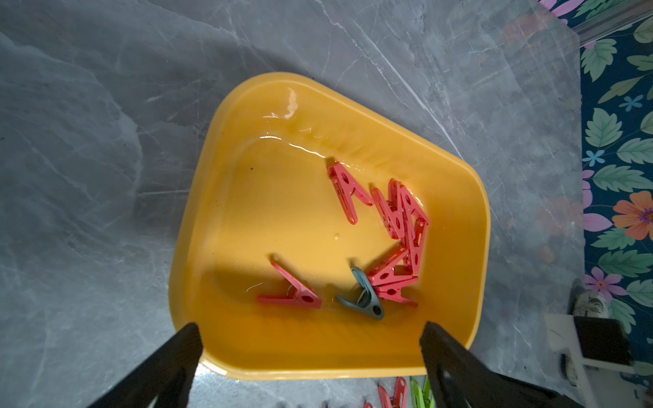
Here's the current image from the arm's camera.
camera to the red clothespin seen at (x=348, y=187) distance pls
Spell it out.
Twenty-one centimetres.
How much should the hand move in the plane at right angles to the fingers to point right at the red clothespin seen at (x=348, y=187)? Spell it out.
Right by three centimetres; up by one centimetre.
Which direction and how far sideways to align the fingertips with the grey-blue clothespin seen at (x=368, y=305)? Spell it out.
Right by five centimetres.
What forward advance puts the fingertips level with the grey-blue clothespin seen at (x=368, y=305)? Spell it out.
Nine centimetres.
